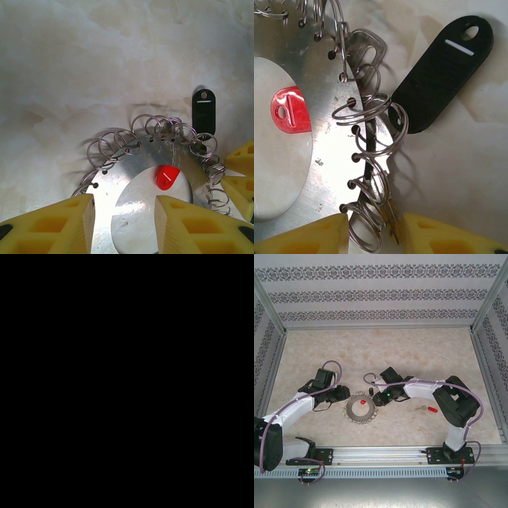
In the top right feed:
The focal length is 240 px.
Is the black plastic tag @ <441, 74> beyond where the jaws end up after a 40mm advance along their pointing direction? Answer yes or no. no
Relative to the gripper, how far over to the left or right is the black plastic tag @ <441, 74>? right 1.0in
